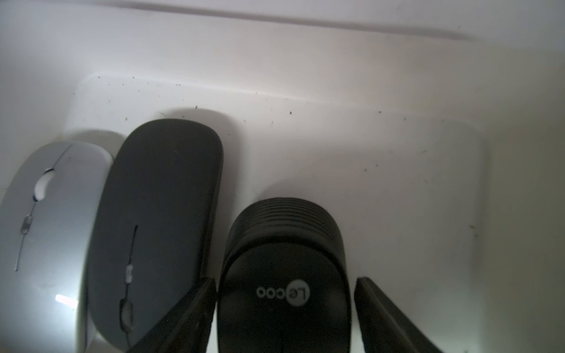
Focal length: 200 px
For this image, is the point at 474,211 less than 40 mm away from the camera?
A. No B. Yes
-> A. No
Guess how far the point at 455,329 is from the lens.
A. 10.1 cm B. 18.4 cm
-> A. 10.1 cm
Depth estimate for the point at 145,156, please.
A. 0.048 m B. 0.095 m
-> B. 0.095 m
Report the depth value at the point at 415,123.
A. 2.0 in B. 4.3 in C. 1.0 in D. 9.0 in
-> B. 4.3 in
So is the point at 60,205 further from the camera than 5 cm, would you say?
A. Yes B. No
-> A. Yes
